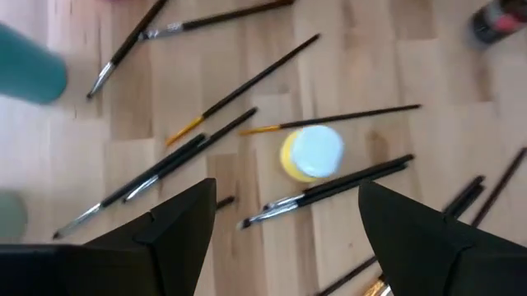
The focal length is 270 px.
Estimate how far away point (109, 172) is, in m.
0.229
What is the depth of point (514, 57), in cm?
24.9
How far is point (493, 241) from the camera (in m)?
0.060
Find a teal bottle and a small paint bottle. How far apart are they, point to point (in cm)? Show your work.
Teal bottle: at (34, 75), depth: about 20.3 cm
Small paint bottle: at (311, 151), depth: about 13.6 cm
Offset across the image: about 21.0 cm
Depth offset = 20.3 - 13.6 = 6.7 cm
Straight-line distance = sqrt(offset across the image^2 + depth offset^2) = sqrt(21.0^2 + 6.7^2) = 22.0 cm
